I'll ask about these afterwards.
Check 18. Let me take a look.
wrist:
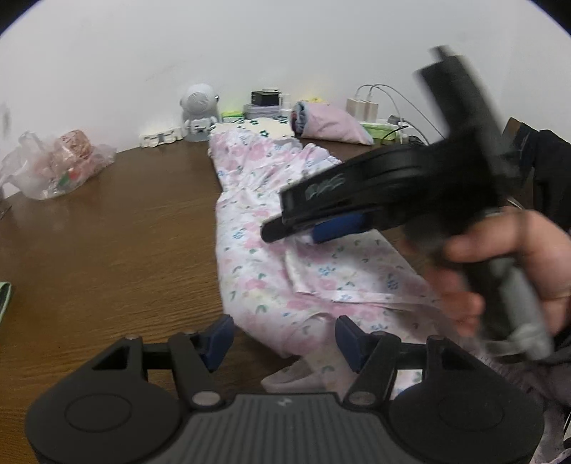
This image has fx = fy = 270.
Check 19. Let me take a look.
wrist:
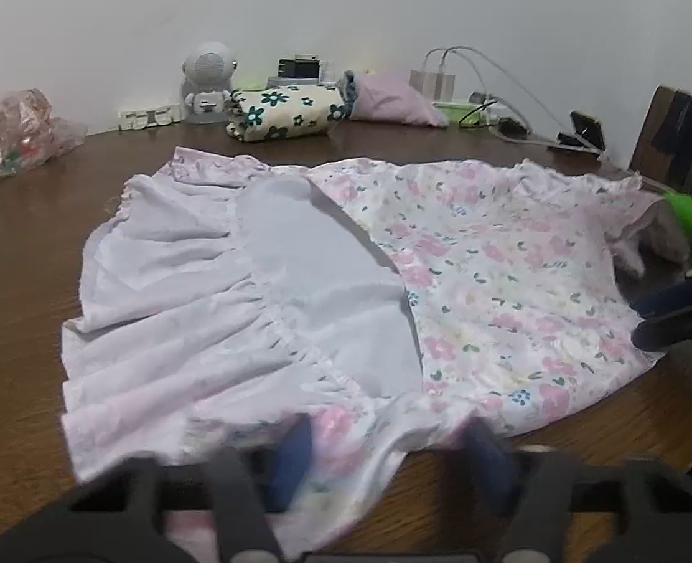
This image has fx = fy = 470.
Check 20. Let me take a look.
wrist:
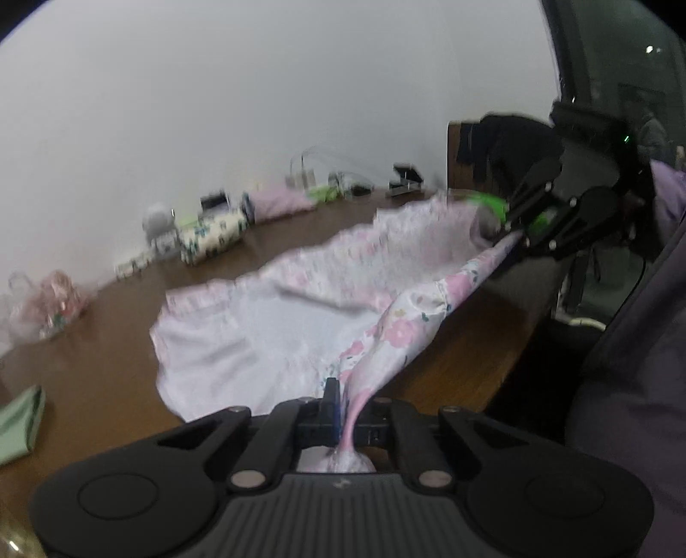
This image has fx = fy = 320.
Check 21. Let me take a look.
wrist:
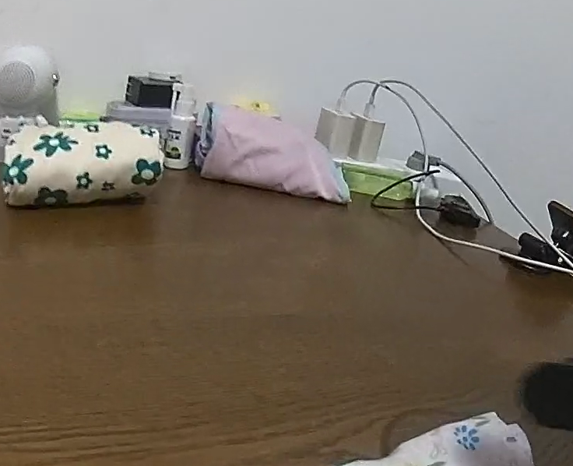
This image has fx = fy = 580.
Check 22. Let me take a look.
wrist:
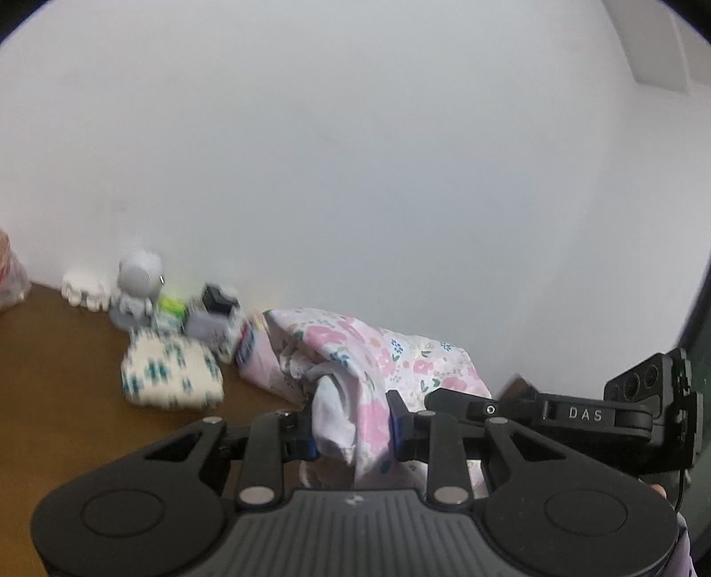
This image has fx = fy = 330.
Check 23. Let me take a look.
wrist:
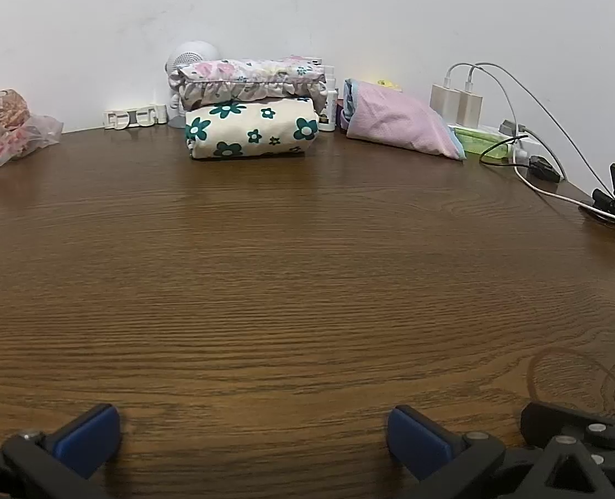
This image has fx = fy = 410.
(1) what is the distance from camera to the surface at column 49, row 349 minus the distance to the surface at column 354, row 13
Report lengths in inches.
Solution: Approximately -16.4 inches
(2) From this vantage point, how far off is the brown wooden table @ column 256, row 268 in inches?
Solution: Approximately 9.5 inches
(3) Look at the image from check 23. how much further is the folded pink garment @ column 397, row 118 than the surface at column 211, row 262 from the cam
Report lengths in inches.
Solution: Approximately 10.3 inches
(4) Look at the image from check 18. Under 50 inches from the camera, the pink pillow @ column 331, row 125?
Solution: Yep
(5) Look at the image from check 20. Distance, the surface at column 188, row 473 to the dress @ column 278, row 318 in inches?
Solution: Approximately 9.9 inches
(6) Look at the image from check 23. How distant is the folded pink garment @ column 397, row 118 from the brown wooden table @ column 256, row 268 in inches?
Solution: Approximately 14.0 inches
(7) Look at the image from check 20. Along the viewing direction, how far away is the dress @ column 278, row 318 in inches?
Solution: Approximately 12.0 inches
